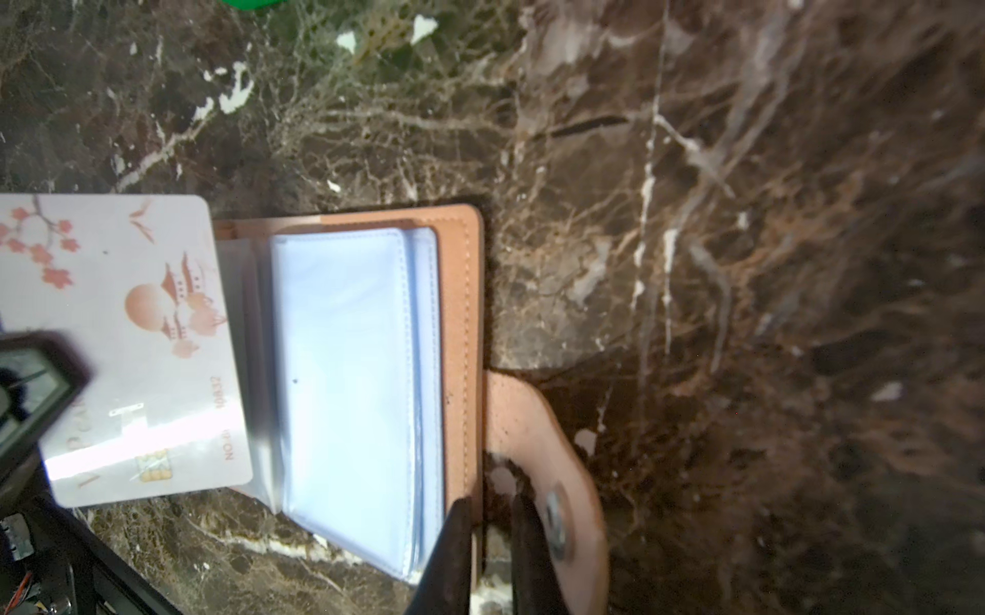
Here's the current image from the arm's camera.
[INFO] L/R of the blossom-print card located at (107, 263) w.r.t. gripper: Left
[INFO] Camera frame vertical offset sign from the gripper's centerline for the blossom-print card: Up
[INFO] approach-axis distance from fingertips to the blossom-print card: 3 centimetres
